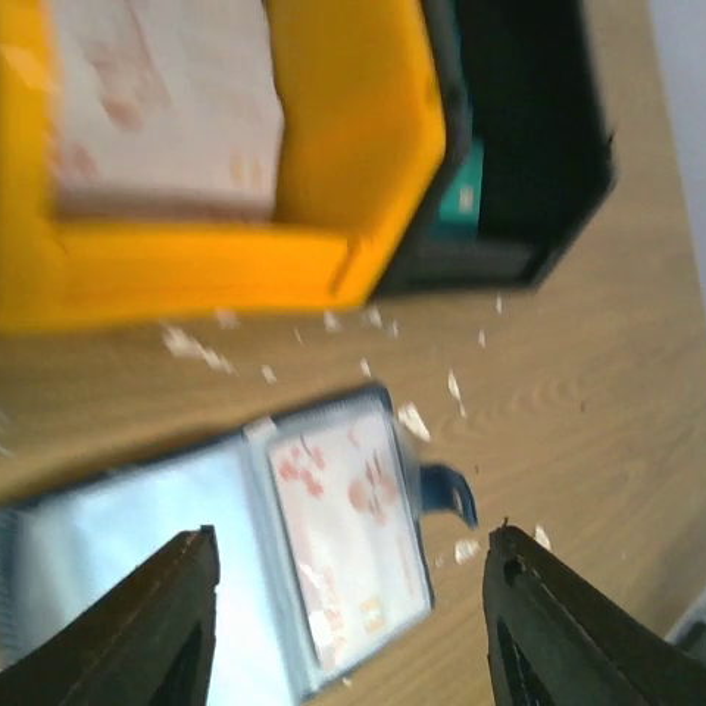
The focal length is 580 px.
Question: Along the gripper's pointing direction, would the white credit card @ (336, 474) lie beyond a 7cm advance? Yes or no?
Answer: yes

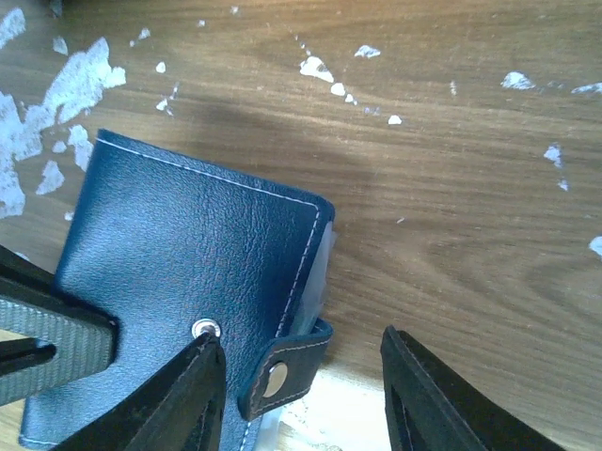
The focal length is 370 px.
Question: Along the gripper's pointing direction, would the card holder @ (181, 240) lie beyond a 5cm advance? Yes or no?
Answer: no

